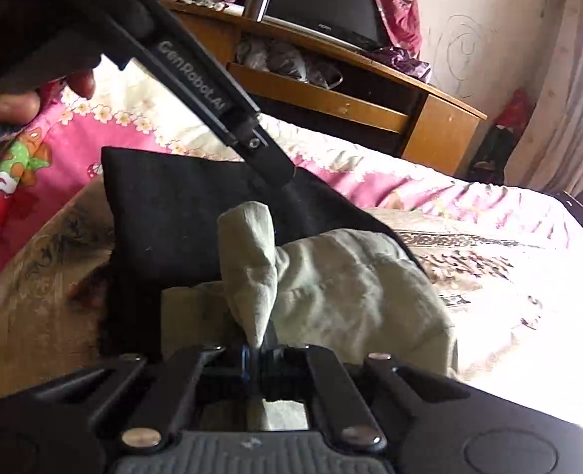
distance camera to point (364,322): 168 mm.
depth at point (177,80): 109 mm.
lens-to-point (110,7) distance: 85 mm.
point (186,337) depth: 139 mm.
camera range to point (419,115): 1139 mm.
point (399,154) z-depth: 1216 mm.
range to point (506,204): 785 mm.
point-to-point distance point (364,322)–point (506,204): 793 mm.
